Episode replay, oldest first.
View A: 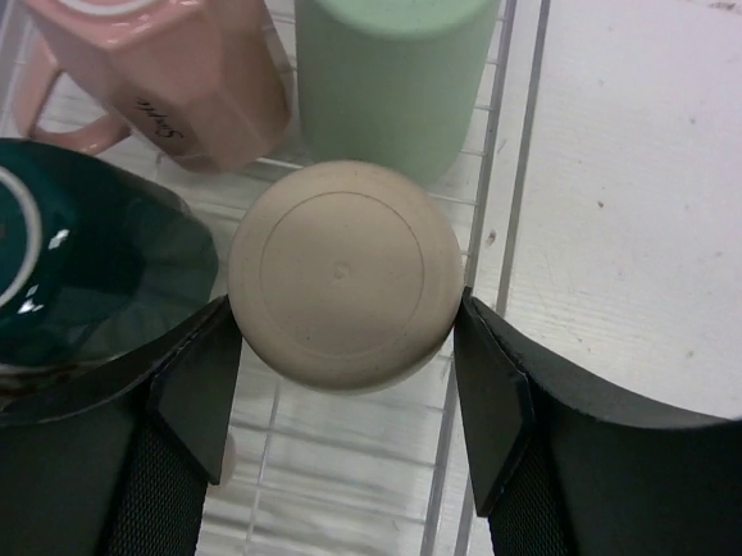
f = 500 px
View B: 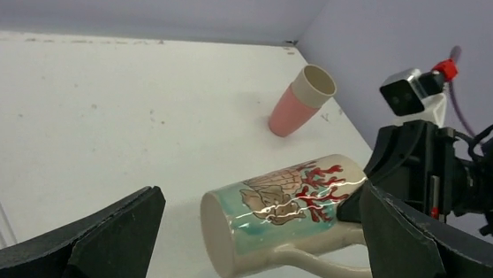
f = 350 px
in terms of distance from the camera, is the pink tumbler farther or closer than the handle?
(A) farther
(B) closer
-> (A) farther
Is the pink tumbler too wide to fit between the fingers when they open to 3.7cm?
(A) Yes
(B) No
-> (A) Yes
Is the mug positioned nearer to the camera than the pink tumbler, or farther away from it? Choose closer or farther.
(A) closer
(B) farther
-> (A) closer
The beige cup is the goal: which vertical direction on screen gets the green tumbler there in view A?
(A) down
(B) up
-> (A) down
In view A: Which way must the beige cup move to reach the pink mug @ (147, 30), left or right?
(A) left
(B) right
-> (A) left
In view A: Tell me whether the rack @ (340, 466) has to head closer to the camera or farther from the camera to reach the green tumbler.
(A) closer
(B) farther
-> (A) closer
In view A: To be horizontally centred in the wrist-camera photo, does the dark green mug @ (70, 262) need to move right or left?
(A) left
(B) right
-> (B) right
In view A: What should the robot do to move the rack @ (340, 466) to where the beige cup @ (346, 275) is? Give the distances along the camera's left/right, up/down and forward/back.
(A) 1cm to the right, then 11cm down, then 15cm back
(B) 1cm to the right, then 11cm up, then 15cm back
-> (B) 1cm to the right, then 11cm up, then 15cm back
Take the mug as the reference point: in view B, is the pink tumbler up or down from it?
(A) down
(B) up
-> (B) up
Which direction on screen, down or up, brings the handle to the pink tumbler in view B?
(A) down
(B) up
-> (B) up
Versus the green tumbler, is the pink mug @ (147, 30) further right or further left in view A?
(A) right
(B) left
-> (B) left
